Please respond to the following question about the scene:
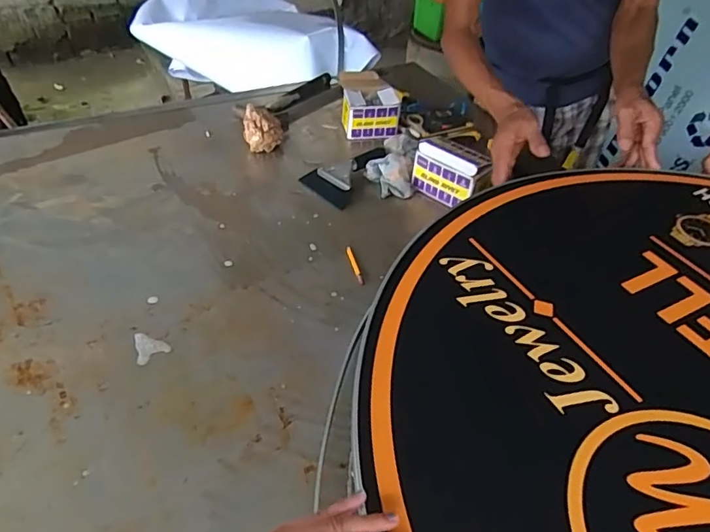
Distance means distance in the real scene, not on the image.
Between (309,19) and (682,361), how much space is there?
142.7 centimetres

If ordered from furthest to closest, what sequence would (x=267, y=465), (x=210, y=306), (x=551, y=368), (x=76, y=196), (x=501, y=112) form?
(x=76, y=196), (x=501, y=112), (x=210, y=306), (x=267, y=465), (x=551, y=368)

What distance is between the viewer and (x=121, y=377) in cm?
66.7

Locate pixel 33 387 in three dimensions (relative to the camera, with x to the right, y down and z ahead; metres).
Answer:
(-0.403, 0.153, 0.647)

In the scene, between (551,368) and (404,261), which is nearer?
(551,368)

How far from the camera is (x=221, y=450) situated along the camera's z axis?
60.0cm

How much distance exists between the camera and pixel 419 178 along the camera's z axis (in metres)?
0.99

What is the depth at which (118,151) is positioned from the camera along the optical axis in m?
1.07

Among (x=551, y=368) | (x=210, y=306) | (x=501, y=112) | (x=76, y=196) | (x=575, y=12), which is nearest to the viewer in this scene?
(x=551, y=368)

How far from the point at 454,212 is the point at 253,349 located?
0.33 m

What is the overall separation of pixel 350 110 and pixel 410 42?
1636 mm

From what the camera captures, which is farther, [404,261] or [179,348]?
[179,348]

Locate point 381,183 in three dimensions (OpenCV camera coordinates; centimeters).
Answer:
(5.1, -15.9, 99.0)

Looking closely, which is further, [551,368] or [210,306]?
[210,306]

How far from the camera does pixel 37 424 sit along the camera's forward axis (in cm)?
60.9

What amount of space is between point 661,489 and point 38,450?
63.8cm

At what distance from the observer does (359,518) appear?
0.39 metres

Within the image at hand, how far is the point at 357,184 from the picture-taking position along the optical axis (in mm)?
1033

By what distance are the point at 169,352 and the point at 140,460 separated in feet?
0.51

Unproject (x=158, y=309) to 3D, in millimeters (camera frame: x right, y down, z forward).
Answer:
(-289, 64, 758)

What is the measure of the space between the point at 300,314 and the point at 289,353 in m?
0.07

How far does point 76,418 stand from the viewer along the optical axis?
2.035ft

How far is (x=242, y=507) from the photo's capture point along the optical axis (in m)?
0.56
